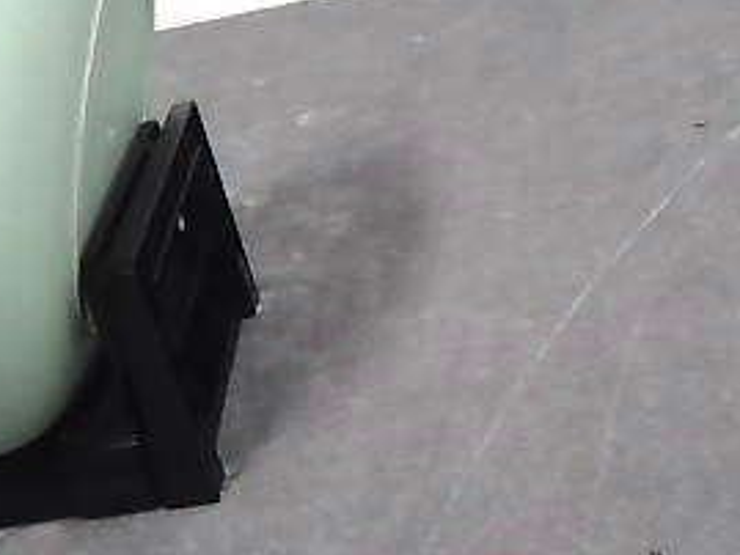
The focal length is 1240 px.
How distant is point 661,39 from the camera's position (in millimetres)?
590

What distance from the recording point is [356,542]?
327 millimetres

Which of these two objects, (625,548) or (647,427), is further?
(647,427)

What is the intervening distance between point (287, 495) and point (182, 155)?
0.378 ft

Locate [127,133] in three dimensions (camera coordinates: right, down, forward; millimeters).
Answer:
(-72, -43, 378)

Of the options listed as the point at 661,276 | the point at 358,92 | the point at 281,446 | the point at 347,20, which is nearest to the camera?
the point at 281,446

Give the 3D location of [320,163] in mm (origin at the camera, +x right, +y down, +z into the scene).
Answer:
(-22, -50, 555)

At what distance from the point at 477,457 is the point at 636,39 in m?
0.314

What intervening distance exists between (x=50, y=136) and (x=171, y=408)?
8.8 cm

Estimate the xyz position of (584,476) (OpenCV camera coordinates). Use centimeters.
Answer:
(5.8, 5.4, 32.9)

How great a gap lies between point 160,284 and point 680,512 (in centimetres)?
15.3

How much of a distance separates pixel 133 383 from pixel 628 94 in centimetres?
29.2

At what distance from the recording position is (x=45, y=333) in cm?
31.4

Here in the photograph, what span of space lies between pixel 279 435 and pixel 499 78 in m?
0.273

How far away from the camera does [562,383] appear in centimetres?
36.9

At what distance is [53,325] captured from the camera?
0.317 metres

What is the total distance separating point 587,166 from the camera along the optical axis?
1.618 ft

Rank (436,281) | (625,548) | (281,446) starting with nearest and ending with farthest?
(625,548)
(281,446)
(436,281)

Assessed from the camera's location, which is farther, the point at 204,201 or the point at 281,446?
the point at 204,201

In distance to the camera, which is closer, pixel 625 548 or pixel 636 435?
pixel 625 548

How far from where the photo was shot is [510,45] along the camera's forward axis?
0.628 meters

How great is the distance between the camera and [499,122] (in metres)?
0.549

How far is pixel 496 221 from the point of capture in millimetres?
470
